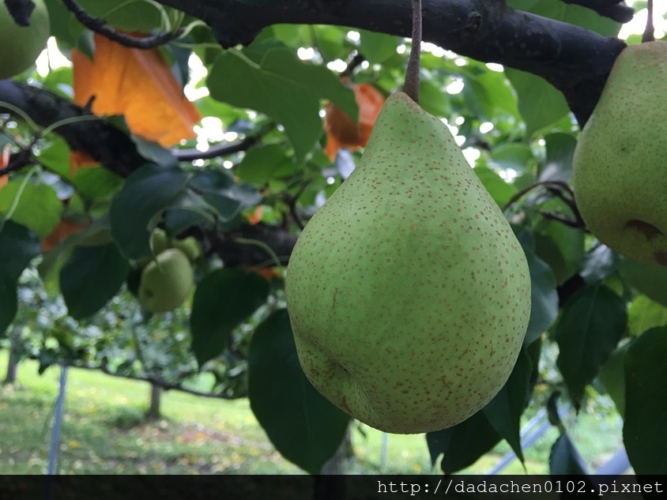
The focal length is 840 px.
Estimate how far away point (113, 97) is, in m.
0.587
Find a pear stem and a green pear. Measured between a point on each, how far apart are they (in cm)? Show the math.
Pear stem: at (416, 16), depth ~ 28.8 cm
Green pear: at (408, 282), depth ~ 27.6 cm
Gap across the image ~ 9.0 cm
Depth gap = 28.8 - 27.6 = 1.2 cm
Straight-line distance = sqrt(gap across the image**2 + depth gap**2) = sqrt(9.0**2 + 1.2**2) = 9.1 cm
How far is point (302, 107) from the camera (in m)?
0.543
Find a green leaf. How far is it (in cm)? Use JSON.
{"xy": [290, 398], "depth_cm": 47.3}
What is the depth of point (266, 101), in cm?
54.6
